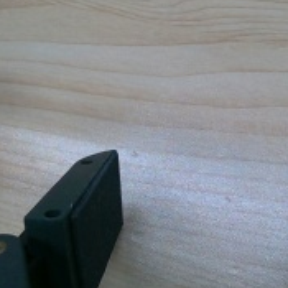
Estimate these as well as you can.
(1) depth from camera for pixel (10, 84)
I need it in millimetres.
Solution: 139 millimetres
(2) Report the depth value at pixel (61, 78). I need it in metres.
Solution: 0.138 metres
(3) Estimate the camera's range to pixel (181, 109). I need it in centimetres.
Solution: 12.3 centimetres
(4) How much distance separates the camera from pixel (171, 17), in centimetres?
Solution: 14.9 centimetres
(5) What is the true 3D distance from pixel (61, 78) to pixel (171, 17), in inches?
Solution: 2.0 inches
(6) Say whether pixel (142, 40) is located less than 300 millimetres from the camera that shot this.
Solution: yes
